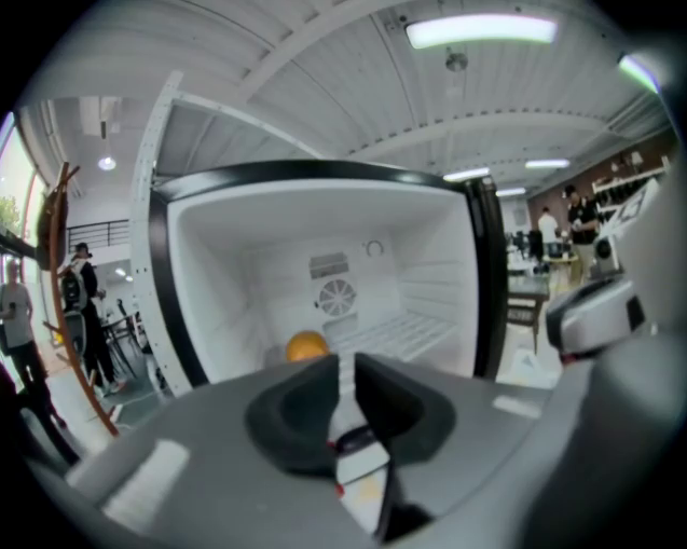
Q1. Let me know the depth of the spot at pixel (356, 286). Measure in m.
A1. 0.373

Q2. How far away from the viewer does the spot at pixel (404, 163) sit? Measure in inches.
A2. 105.6

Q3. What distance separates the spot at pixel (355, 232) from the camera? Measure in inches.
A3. 14.2

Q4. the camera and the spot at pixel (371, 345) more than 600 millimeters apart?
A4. No

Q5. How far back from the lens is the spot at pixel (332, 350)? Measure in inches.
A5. 11.8

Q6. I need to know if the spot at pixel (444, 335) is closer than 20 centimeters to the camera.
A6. No

